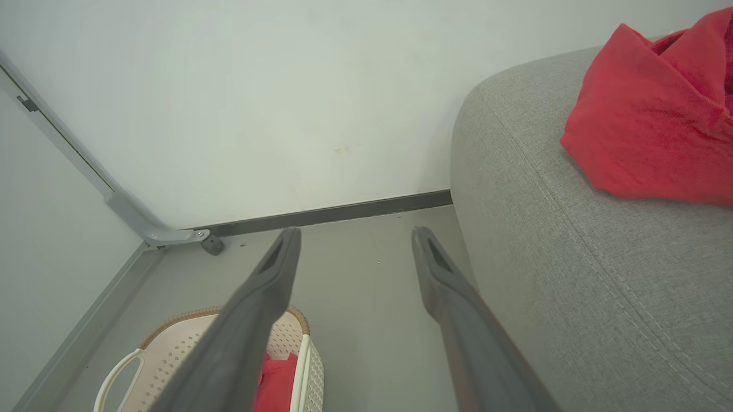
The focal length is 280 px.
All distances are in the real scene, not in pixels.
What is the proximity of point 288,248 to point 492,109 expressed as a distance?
1.227ft

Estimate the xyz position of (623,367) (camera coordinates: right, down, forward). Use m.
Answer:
(0.152, 0.083, 0.157)

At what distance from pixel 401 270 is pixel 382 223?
167 mm

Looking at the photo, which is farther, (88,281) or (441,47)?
(88,281)

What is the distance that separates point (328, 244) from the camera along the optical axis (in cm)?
74.0

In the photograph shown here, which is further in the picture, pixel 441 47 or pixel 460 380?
pixel 441 47

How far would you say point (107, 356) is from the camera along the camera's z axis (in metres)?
0.632

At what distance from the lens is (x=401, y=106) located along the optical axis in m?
0.560

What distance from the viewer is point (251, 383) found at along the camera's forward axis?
2.62 inches

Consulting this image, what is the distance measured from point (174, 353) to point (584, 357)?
0.586 meters

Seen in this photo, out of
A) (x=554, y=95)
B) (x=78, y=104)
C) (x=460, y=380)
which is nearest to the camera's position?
(x=460, y=380)

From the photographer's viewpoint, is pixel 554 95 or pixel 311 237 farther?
pixel 311 237

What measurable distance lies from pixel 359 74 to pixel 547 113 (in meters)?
0.351

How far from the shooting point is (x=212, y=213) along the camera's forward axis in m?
0.806

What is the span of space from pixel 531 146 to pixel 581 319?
0.575 ft

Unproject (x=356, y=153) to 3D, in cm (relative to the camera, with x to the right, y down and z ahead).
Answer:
(-2.4, -16.9, 64.3)

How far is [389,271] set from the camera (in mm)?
632

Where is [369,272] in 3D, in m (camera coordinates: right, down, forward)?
(0.005, 0.106, 0.643)

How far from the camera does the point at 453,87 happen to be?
1.729 ft

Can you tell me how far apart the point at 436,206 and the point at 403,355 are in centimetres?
38.9

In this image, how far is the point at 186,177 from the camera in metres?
0.717

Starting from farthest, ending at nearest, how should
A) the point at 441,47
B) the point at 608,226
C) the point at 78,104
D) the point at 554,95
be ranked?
the point at 78,104 → the point at 441,47 → the point at 554,95 → the point at 608,226

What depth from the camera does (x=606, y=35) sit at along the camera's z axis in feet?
1.455
